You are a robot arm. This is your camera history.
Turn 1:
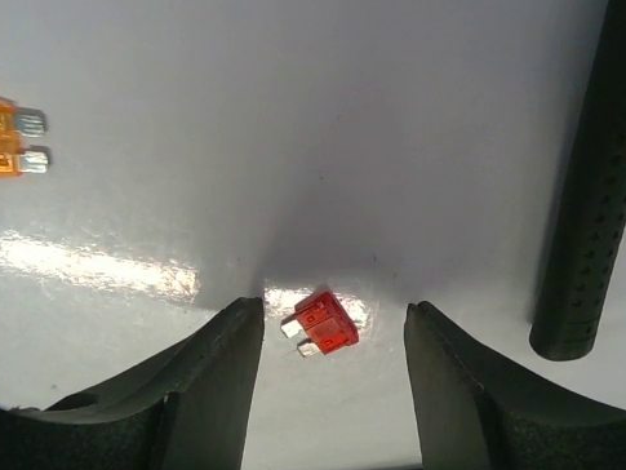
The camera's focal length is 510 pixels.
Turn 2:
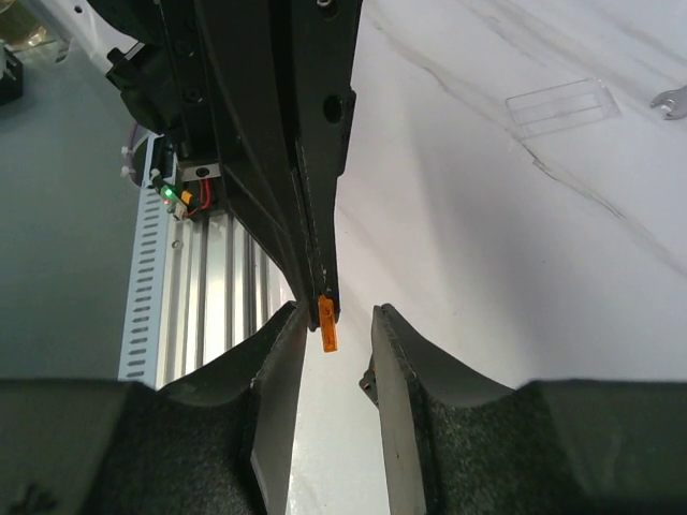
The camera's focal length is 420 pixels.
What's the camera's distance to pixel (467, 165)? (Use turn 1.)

roughly 13.8cm

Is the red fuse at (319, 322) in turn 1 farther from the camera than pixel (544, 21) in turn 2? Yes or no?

no

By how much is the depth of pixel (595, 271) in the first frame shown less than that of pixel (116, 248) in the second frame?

33.7cm

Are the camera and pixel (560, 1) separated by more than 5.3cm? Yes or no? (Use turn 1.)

yes

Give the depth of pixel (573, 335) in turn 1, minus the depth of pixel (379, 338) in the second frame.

2.2cm

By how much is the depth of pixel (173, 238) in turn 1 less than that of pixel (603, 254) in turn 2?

21.4cm

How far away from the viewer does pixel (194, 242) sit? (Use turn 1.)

roughly 14.4cm

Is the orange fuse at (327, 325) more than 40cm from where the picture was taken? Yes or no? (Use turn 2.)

no

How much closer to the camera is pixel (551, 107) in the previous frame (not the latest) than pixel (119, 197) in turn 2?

37.7cm

